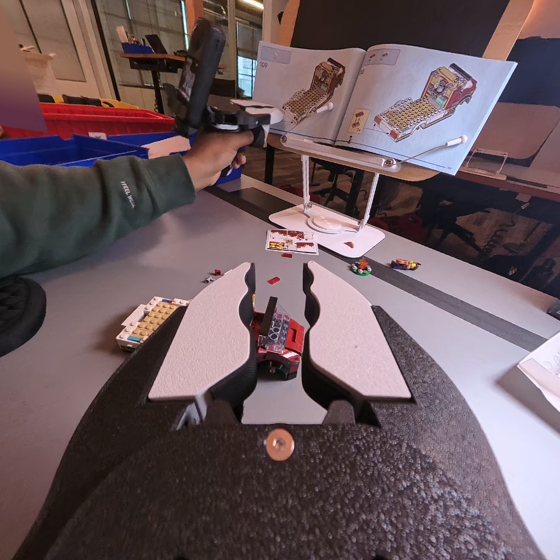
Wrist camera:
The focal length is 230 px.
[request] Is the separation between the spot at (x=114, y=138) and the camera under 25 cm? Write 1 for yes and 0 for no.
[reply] 0
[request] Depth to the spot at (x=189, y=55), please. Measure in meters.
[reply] Approximately 0.295 m.
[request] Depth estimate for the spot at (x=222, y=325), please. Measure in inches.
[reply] Approximately 3.3 in.
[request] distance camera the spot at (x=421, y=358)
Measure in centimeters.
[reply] Approximately 7.3 cm.
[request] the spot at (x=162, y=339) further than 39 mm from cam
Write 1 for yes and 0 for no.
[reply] 1
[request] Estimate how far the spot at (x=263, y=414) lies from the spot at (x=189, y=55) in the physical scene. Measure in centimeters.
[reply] Approximately 42.1 cm.
